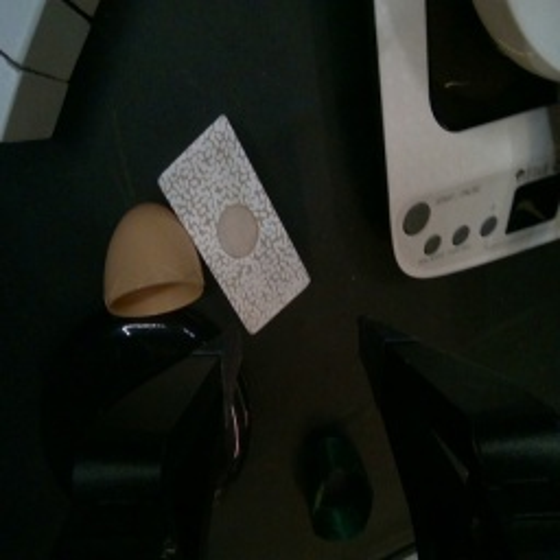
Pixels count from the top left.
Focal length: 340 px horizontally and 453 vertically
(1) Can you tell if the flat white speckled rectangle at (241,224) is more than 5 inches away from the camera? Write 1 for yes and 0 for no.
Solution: 1
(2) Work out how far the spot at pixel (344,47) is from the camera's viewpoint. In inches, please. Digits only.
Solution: 6
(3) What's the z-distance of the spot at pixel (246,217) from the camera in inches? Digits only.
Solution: 7
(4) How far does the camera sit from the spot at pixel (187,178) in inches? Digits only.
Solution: 6
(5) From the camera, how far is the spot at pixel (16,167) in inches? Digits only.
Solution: 6
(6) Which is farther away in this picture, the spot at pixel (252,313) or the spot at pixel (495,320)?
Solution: spot at pixel (495,320)
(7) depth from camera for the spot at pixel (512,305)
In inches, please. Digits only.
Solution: 8
